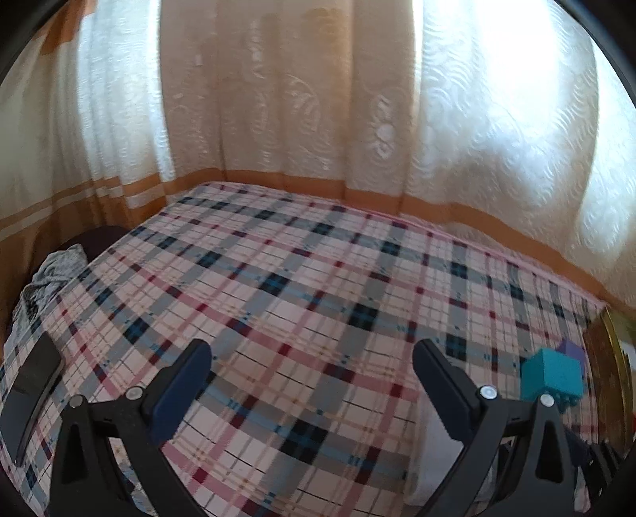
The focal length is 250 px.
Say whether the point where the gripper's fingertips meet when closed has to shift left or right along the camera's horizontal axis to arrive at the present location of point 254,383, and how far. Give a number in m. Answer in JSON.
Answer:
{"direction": "left", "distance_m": 0.037}

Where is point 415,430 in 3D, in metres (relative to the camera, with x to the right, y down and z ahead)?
(0.066, 0.099, 0.118)

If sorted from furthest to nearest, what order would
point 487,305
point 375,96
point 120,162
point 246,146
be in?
point 120,162 → point 246,146 → point 375,96 → point 487,305

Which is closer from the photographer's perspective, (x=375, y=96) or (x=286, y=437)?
(x=286, y=437)

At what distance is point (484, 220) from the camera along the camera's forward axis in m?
0.280

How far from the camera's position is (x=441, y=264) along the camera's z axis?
24.3 cm

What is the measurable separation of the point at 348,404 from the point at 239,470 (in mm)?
79

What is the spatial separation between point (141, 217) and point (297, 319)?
526 millimetres

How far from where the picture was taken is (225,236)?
272 mm

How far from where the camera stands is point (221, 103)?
300 millimetres

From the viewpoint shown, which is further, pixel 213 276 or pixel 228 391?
pixel 213 276

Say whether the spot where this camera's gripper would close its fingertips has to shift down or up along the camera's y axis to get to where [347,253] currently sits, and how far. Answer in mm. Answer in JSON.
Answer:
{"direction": "up", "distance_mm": 55}

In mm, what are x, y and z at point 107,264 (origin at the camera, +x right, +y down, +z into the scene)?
(-262, -10, 233)

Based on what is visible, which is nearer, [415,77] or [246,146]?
[415,77]

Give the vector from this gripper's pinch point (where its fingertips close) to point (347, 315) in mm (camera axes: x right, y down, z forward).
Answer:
(29, 0, 60)

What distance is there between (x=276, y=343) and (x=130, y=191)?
0.537 meters

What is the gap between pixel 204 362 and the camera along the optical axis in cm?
9.5

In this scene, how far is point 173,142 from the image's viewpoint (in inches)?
13.82

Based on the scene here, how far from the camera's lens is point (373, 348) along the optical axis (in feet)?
0.547

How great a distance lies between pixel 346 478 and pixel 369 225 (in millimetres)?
269

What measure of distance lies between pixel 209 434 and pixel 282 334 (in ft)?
0.297

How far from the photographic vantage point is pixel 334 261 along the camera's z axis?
24.2 cm

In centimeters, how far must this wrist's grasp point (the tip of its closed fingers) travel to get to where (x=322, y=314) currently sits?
6.1

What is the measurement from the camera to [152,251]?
0.252 metres

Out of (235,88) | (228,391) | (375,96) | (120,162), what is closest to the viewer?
(228,391)

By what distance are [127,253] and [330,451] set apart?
312 mm

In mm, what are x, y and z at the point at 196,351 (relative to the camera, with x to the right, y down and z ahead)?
(-47, 33, 89)
